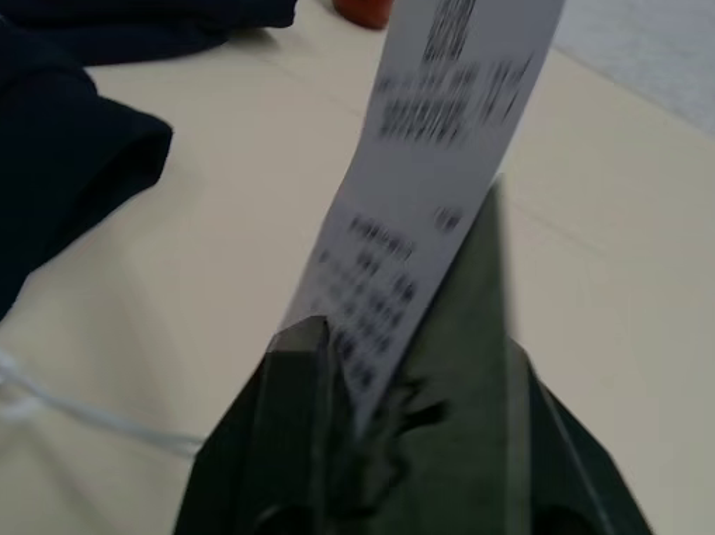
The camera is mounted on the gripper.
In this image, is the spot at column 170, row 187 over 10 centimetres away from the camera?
yes
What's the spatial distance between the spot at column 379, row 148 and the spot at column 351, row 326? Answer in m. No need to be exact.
0.03 metres
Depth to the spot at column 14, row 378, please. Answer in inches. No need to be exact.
6 inches
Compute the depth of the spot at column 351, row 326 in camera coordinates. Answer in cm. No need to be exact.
9 centimetres
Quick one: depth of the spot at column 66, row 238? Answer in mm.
203 millimetres
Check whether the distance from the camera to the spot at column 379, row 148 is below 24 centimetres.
yes
